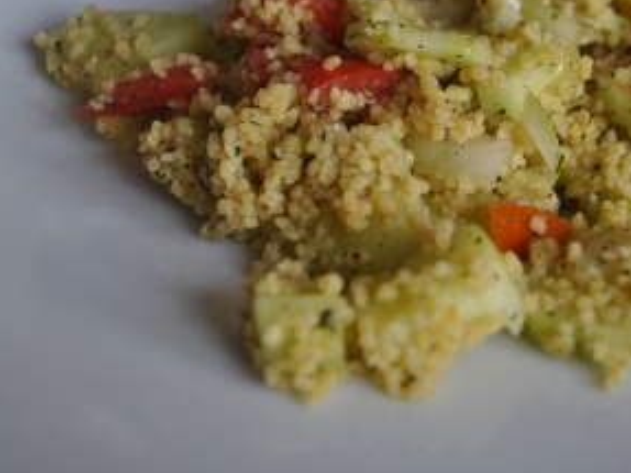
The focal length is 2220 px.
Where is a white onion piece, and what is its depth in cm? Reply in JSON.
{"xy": [460, 157], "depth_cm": 32.0}
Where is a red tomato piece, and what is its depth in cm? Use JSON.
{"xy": [152, 91], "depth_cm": 34.0}
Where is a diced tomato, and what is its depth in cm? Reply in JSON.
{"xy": [326, 73], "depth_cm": 32.5}
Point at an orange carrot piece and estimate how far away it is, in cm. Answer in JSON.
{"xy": [522, 227], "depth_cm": 31.5}
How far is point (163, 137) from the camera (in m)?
0.330
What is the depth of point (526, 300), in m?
0.303
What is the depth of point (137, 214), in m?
0.327
